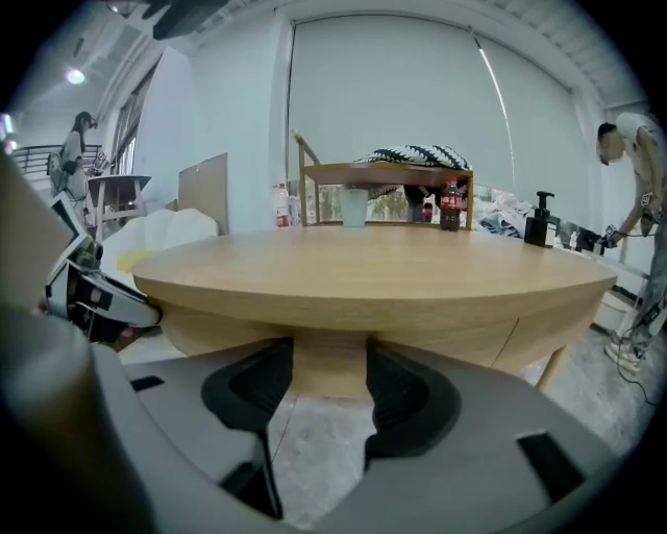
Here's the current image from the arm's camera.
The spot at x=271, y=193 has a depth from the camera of 89.6 centimeters.
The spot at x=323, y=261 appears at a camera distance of 10.1 centimeters.
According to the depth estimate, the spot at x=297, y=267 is 9.1 centimeters from the camera.
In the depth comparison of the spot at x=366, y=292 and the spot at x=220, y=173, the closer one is the spot at x=366, y=292.
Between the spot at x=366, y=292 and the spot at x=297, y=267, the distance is 4.2 centimeters.
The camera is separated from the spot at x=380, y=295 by 6.5 centimeters.
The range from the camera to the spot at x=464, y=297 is 6.5 centimeters.
